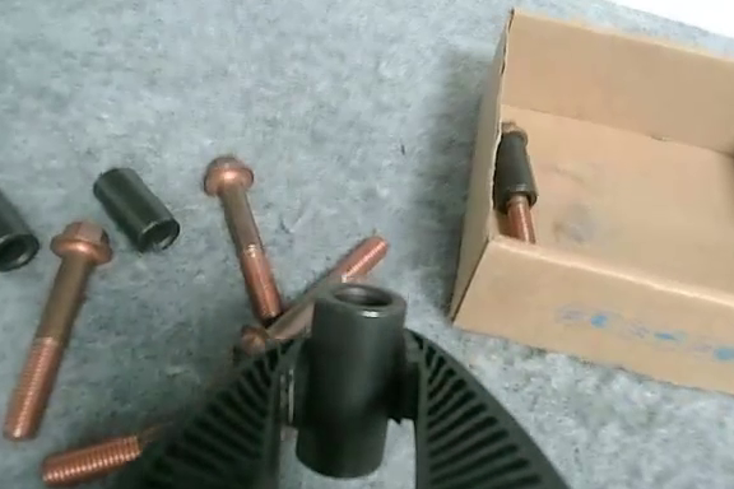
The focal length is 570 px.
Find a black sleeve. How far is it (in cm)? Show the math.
Position in the image: (342, 390)
Endpoints: (327, 475), (368, 287)
Apparent size = sqrt((368 - 327)^2 + (475 - 287)^2) = 192 px
True size: about 4.0 cm
Distance = focal length * true size / apparent size = 570 * 4.0 / 192 = 11.9 cm
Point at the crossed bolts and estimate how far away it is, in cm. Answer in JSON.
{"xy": [247, 238], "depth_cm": 21.8}
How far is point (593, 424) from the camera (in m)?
0.199
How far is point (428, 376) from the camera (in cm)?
11.1
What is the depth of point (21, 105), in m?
0.253
